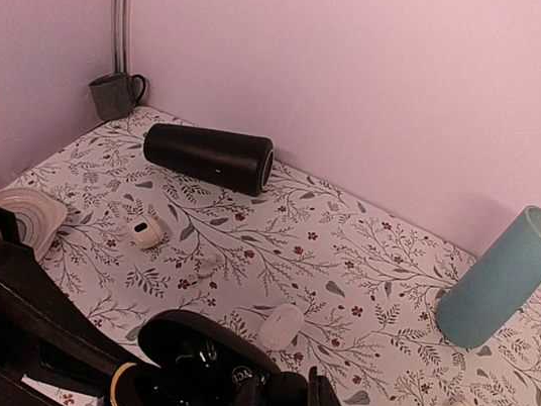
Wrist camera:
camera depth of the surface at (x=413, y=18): 0.413 m
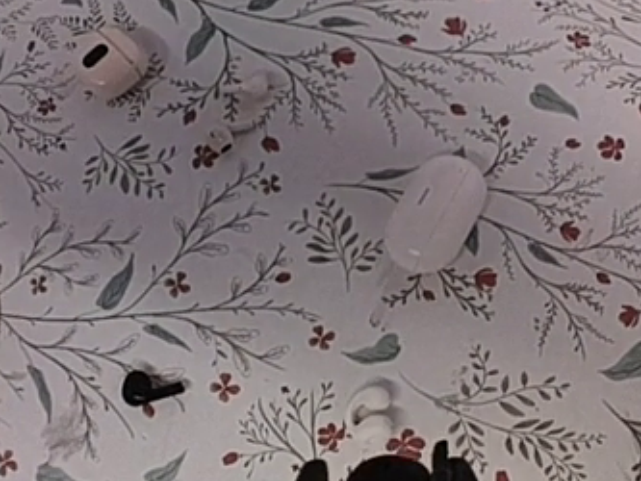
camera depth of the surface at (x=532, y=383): 0.303 m
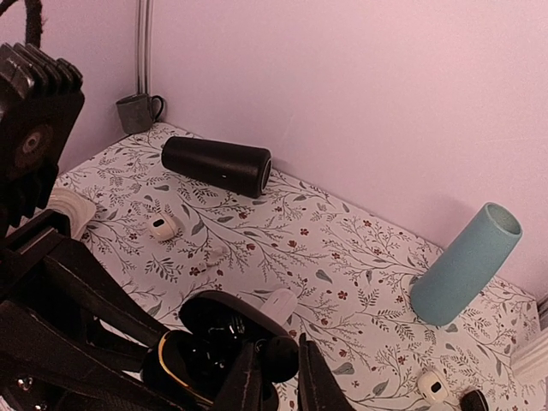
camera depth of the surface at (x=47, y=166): 0.073 m
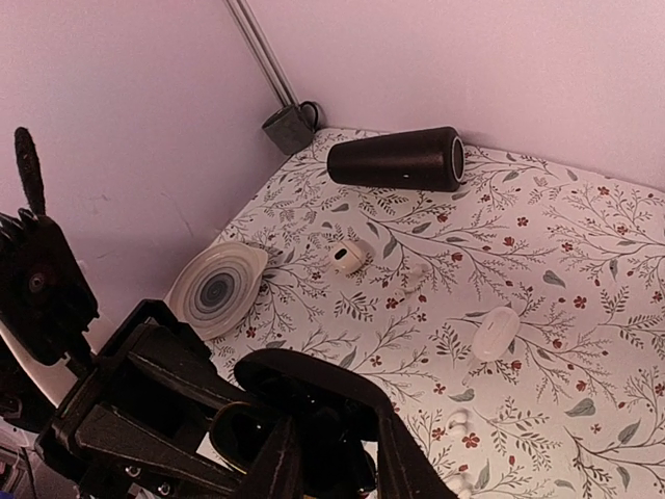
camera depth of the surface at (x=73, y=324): 0.104 m
